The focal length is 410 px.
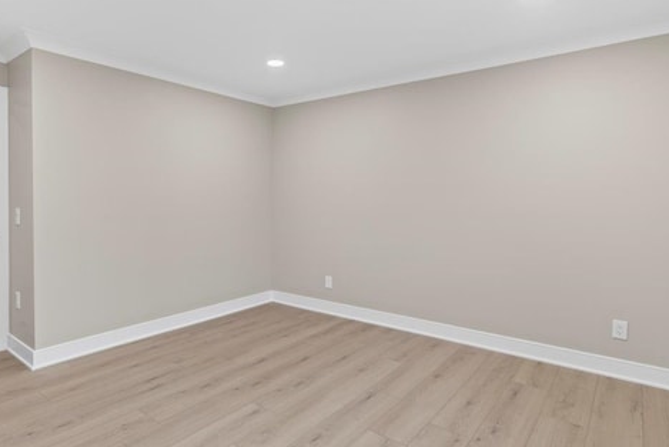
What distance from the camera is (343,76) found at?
4075 millimetres

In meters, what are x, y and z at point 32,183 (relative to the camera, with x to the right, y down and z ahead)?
(-2.30, -0.30, 2.87)

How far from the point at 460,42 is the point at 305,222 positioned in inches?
98.0

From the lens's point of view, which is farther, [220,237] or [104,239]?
[220,237]

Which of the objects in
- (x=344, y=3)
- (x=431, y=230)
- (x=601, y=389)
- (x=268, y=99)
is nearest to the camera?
(x=344, y=3)

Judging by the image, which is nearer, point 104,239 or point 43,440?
point 43,440

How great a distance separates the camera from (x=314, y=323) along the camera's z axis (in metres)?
4.33

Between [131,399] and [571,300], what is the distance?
3.27 metres

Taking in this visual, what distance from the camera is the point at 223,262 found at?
14.8 feet

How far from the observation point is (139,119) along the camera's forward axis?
11.6ft

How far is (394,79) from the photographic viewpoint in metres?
4.12

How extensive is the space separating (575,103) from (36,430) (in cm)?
421

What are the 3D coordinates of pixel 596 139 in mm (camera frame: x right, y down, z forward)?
(1922, -635, 3286)

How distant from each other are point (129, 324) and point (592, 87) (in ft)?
13.9

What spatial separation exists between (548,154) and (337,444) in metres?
2.69

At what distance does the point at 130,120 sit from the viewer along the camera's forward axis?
3.48 m

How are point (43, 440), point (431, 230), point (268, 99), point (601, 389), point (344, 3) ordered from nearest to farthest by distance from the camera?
point (43, 440) → point (344, 3) → point (601, 389) → point (431, 230) → point (268, 99)

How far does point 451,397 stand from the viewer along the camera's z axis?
9.39 ft

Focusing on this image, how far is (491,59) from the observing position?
3621mm

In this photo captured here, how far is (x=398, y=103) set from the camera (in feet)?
13.6

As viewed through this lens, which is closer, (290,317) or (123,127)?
(123,127)

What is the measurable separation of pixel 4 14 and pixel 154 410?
9.00 ft

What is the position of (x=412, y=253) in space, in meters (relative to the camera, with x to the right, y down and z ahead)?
(0.74, 0.28, 4.16)
